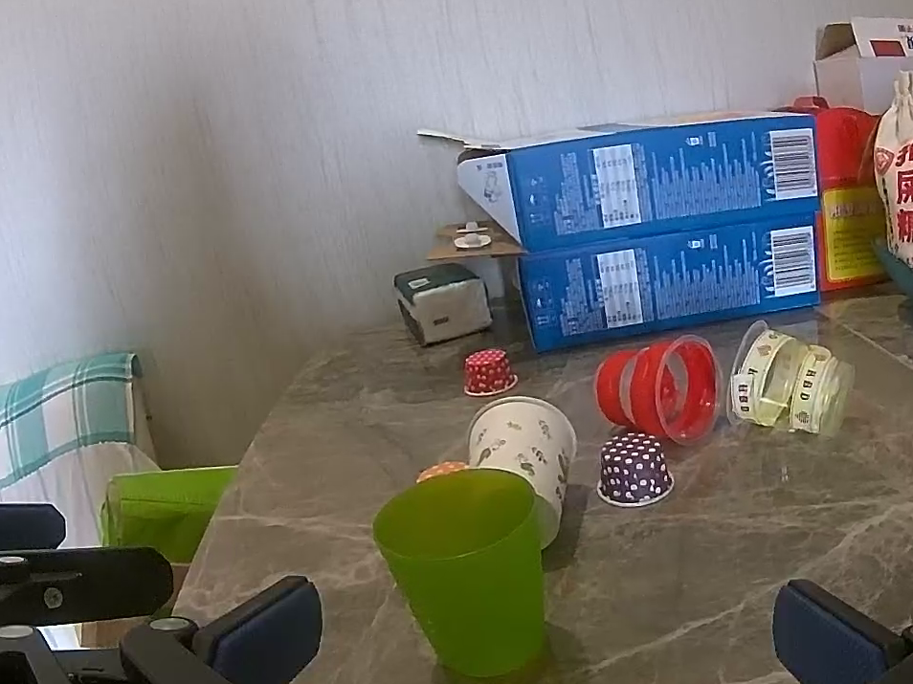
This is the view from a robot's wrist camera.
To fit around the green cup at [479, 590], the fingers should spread 0.067 meters.
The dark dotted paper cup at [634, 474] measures 0.043 meters across.
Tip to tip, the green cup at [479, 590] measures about 0.098 meters.
